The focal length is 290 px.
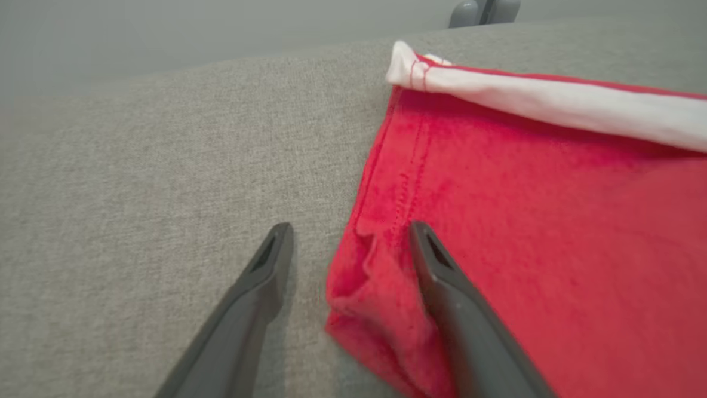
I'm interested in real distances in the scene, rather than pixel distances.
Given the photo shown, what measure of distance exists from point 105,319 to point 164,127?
0.083 m

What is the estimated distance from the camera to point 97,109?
14.2 centimetres

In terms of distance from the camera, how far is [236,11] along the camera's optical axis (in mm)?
377

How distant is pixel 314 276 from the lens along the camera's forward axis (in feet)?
0.314

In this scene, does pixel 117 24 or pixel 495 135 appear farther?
pixel 117 24

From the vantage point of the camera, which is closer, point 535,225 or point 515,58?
point 535,225

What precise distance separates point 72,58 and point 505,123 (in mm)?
519

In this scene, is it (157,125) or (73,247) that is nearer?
(73,247)

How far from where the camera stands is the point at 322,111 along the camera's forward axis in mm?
137

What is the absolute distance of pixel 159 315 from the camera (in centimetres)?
8.6

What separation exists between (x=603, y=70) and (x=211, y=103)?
0.203 m

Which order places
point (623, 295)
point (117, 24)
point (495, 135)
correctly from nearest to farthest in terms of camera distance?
point (623, 295) < point (495, 135) < point (117, 24)

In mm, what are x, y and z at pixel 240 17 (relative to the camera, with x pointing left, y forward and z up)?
(147, 382, 236)

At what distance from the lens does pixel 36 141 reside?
0.130m

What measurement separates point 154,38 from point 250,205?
40.5 centimetres

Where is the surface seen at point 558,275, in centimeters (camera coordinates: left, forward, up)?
(-6.9, 9.4, -2.5)

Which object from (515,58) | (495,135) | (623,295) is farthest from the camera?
(515,58)

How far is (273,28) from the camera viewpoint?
1.323 feet

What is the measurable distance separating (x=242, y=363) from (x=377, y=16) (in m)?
0.462

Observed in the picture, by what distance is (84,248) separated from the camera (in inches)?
3.88

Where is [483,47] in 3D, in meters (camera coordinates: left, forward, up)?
(-0.074, 0.167, 0.087)

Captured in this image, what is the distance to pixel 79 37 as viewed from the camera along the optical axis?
0.354m

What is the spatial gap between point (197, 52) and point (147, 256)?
0.406 m
